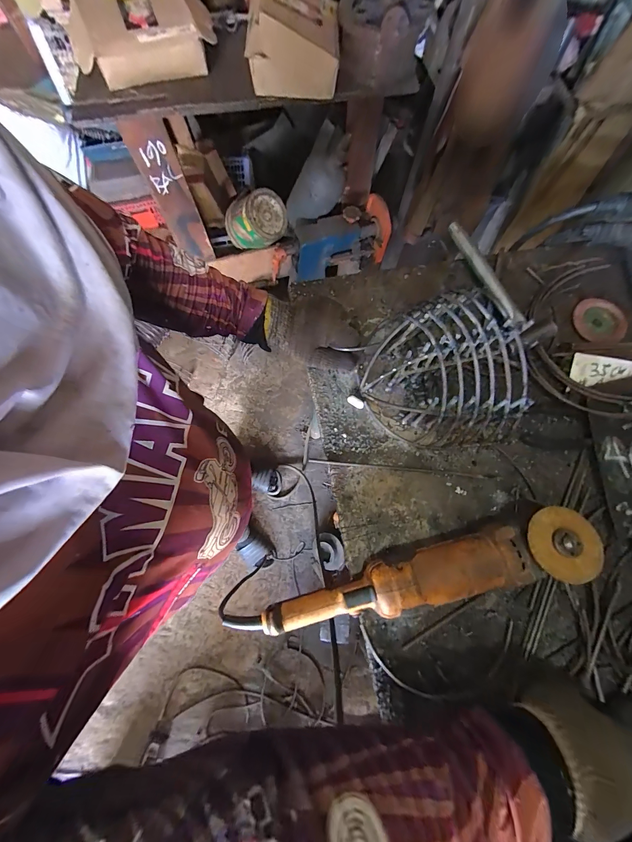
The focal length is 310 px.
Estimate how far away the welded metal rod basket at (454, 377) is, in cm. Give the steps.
Opposite edges: (360, 373), (529, 373)
True size ≈ 23.5 cm
Size in pixels = 529 - 360 = 169 px
Distance = focal length * true size / size in pixels = 310 * 23.5 / 169 = 43.1 cm
